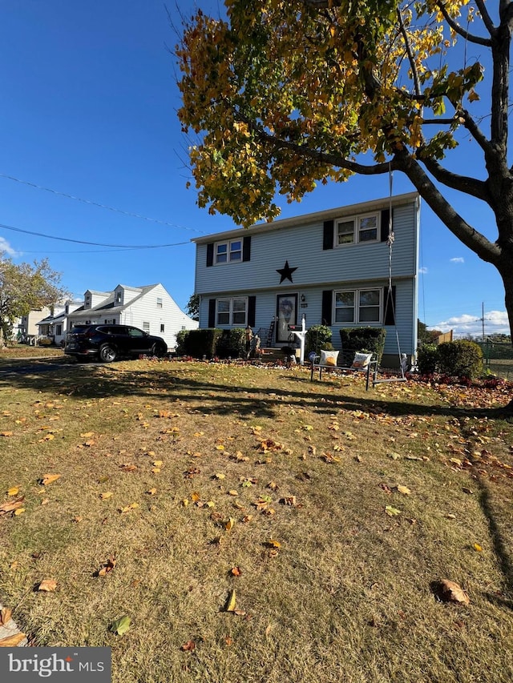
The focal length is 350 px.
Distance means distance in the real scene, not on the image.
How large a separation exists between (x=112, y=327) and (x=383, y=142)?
12.9 m

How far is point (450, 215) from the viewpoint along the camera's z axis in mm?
5598

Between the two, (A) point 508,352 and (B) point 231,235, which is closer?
(A) point 508,352

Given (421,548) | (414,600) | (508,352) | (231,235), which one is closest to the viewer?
(414,600)

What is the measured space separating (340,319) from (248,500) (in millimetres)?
12941

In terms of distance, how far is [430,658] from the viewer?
168 cm

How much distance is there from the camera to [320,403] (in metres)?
6.58

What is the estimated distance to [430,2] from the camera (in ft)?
18.4

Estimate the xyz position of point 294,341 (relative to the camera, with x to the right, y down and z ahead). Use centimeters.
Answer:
(167, 0, 1534)

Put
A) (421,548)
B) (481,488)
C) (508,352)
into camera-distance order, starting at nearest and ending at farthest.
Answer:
(421,548)
(481,488)
(508,352)

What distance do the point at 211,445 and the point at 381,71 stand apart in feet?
22.5

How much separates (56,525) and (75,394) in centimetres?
459

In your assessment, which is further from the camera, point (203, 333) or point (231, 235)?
point (231, 235)

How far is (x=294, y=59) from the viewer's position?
6.62 metres

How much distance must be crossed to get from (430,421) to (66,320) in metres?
46.0

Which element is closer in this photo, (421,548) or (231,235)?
(421,548)

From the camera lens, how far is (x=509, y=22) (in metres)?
5.44

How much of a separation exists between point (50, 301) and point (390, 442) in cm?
3775

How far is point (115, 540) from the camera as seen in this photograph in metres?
2.49

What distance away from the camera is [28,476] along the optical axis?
11.2 feet

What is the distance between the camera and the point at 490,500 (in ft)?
10.5

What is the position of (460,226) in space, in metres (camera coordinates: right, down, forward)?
(3.23, -1.82, 5.53)

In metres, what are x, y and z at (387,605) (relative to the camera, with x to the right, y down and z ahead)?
(0.75, 1.51, 1.99)
